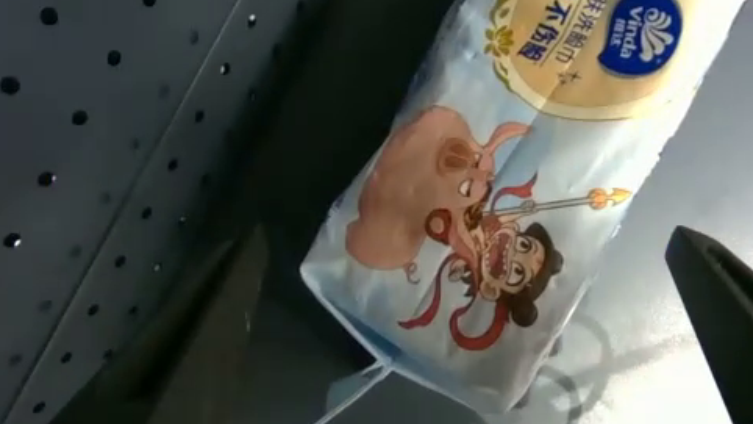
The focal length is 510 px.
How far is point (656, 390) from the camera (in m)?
0.217
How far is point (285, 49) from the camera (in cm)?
26.0
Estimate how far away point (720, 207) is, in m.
0.214
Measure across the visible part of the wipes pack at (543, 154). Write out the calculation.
Physical size ≈ 7.1 cm
Opposite edges: (414, 80), (628, 203)
Apparent size = √((628 - 414)² + (203 - 80)²) = 247 px
